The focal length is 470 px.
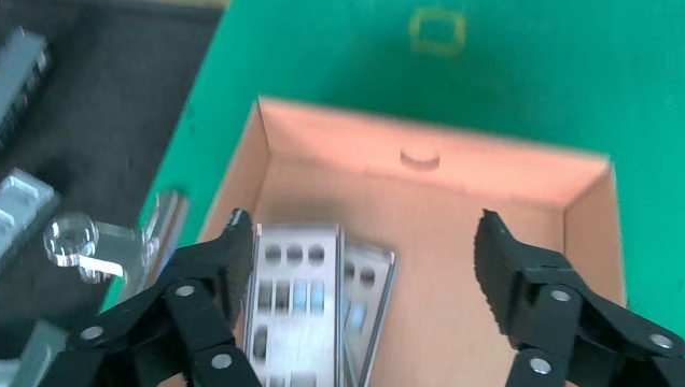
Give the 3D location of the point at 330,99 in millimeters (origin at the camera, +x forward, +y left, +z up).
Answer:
(354, 9, 70)

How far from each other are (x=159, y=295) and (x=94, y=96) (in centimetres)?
43.2

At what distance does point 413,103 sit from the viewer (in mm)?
353

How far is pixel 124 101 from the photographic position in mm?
470

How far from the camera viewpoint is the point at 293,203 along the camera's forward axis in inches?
12.52

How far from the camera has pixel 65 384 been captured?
0.083m

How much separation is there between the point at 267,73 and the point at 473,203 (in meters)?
0.183

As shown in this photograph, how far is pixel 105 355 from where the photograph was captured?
3.60 inches

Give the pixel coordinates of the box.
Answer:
[591, 228]

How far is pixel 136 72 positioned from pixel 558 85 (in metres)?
0.398

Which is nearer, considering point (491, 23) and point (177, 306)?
point (177, 306)

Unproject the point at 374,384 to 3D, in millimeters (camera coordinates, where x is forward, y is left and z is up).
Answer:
(269, -18, -112)

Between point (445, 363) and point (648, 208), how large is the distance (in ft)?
0.585

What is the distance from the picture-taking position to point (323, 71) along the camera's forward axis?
36.5 centimetres

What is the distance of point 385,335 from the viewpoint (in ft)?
0.921

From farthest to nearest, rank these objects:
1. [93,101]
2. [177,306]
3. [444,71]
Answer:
[93,101]
[444,71]
[177,306]

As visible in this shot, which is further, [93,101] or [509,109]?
[93,101]

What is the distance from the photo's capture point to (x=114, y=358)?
9.5 cm
